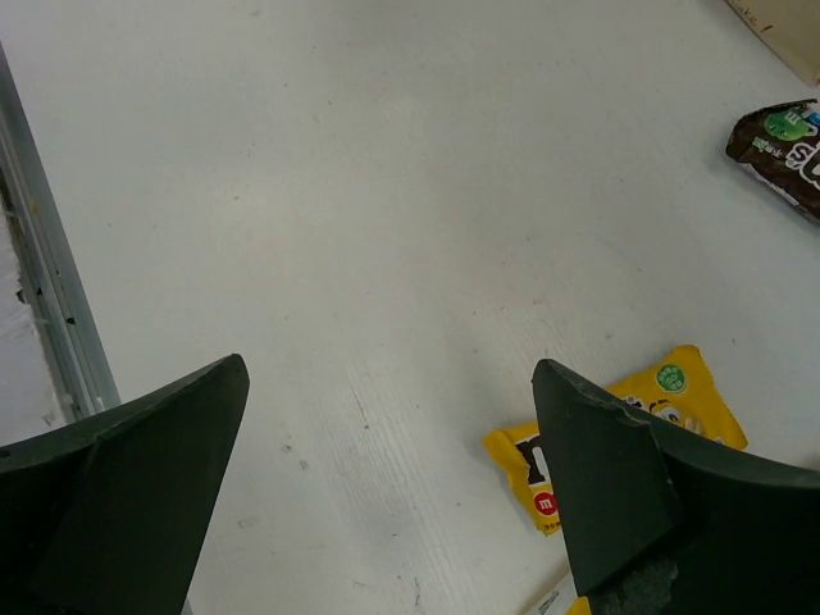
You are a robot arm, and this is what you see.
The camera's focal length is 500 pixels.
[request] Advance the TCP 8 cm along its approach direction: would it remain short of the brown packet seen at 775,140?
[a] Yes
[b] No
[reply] [a]
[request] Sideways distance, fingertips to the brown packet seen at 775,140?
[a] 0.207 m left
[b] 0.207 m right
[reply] [b]
